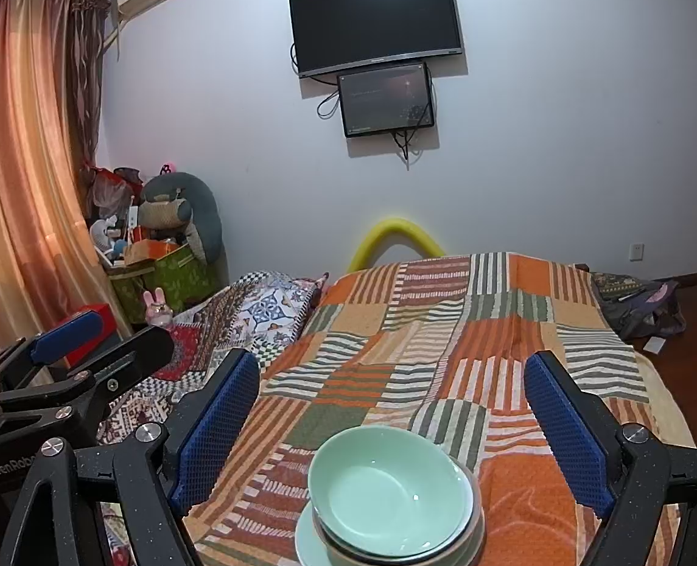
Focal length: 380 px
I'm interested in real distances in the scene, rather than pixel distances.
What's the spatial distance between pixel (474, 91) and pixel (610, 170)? It's about 75.4 cm.
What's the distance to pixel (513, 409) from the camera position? 47.0 cm, roughly.
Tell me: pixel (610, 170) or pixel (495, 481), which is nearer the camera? Should be pixel (495, 481).
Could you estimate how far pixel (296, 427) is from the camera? It's roughly 55.9 cm from the lens.
